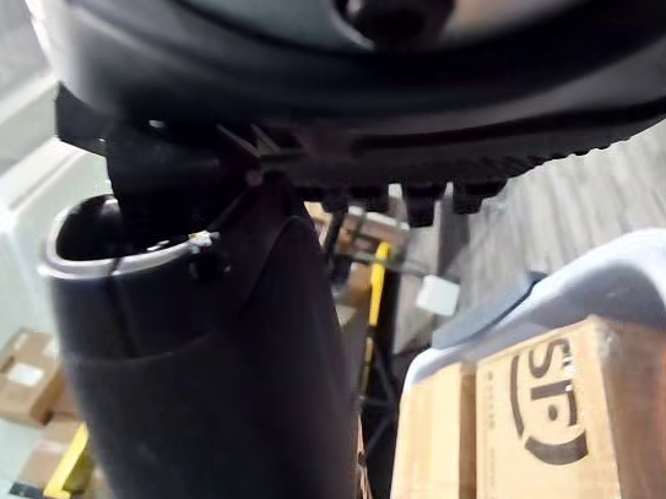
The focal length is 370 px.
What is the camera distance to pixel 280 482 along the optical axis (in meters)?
0.07

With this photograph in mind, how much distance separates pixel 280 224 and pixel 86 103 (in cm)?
3.5

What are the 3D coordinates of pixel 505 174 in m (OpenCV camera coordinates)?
(0.035, -0.015, 0.073)

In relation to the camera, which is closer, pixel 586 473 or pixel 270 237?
pixel 270 237

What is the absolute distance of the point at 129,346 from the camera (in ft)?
0.17

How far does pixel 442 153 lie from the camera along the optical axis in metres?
0.06

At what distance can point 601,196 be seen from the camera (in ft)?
2.93

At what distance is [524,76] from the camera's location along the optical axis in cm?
4.8

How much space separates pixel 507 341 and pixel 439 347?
8.2 cm

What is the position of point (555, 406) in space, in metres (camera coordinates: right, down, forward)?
(0.128, 0.090, 0.208)

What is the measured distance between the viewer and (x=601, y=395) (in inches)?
7.27

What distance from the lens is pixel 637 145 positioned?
829 mm

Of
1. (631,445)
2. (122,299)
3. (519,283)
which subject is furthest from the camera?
(519,283)

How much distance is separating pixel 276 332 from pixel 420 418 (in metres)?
0.31

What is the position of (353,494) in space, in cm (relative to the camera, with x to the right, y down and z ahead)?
(0.5, 5.6, 8.6)

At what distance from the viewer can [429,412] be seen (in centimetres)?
31.9

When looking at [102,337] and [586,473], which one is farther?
[586,473]

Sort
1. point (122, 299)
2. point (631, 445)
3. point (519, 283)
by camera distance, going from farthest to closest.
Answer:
point (519, 283) > point (631, 445) > point (122, 299)

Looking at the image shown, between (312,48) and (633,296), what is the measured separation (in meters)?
0.23

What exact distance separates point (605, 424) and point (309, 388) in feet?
0.62

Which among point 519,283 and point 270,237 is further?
point 519,283

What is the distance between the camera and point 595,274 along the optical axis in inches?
8.38

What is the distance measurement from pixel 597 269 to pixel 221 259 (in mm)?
236
